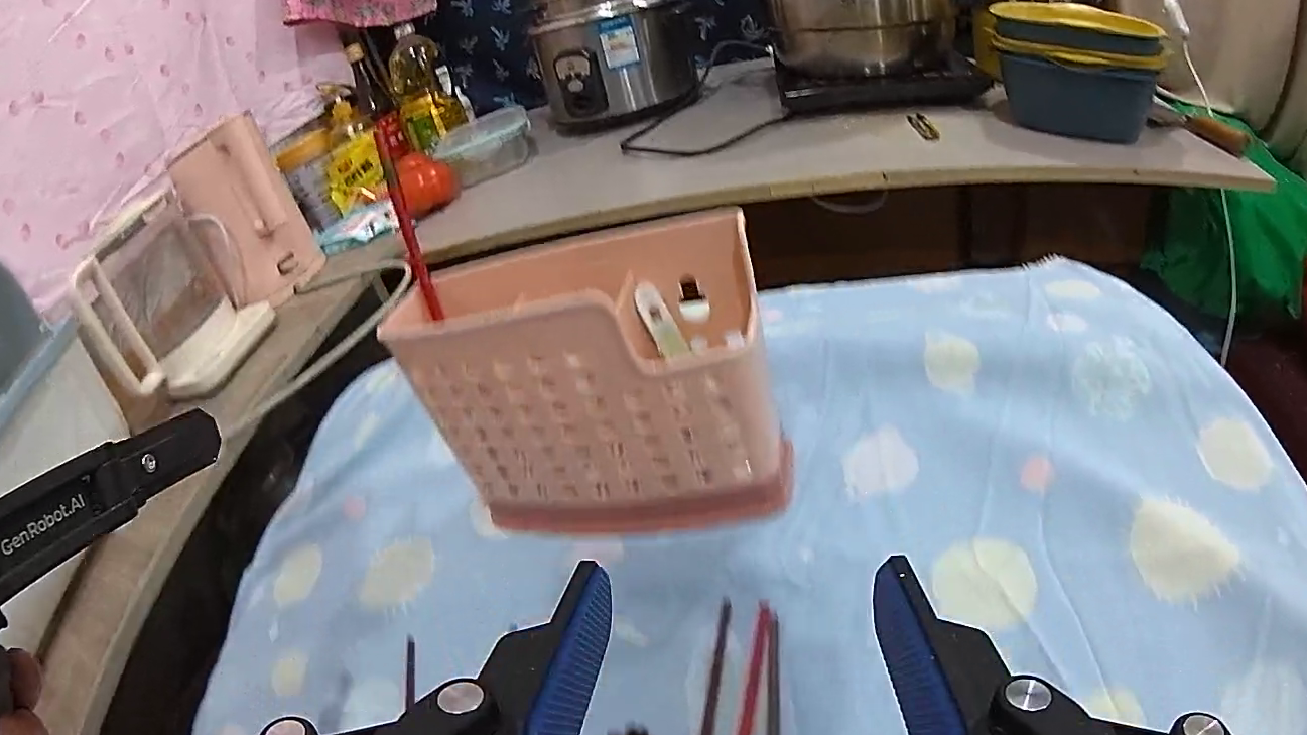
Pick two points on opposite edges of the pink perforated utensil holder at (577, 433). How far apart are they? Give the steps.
Actual size ≈ 15.9 cm
Edges: (553, 243), (613, 532)
Apparent size = √((613 - 553)² + (532 - 243)²) = 295 px
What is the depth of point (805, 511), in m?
0.33
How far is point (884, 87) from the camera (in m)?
0.70
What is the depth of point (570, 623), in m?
0.10
